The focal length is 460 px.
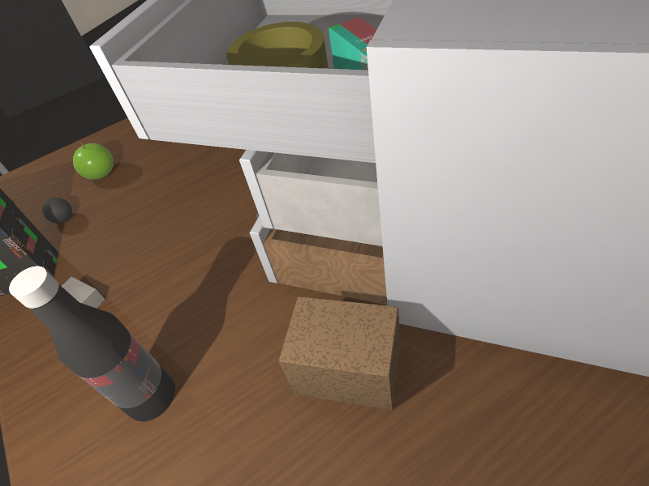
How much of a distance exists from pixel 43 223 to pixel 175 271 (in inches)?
11.57

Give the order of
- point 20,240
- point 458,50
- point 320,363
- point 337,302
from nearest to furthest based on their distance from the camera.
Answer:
point 458,50, point 320,363, point 337,302, point 20,240

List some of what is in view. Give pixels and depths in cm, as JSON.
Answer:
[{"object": "ball", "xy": [57, 210], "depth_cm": 74.8}, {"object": "box", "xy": [342, 351], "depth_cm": 45.5}, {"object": "bottle", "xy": [96, 347], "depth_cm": 42.1}]

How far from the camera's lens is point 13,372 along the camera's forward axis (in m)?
0.596

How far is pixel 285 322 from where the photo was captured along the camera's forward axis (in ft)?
1.918

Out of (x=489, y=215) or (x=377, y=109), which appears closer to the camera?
(x=377, y=109)

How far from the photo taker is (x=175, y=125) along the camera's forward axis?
1.471 feet

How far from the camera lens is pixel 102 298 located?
64.8cm

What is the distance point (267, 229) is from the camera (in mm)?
560

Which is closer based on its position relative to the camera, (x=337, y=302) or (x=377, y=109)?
(x=377, y=109)

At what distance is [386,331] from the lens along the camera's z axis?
1.516 ft

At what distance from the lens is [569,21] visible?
0.289 metres

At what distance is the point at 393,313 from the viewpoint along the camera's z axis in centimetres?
47.4

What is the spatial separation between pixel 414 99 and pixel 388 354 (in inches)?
9.50

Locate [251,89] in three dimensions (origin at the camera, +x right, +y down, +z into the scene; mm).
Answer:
(-61, -127, 384)

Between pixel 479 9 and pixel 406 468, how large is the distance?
406 mm

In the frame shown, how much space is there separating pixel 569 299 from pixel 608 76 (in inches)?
8.85

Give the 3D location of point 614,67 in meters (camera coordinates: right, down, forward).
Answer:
(0.166, -0.101, 0.265)
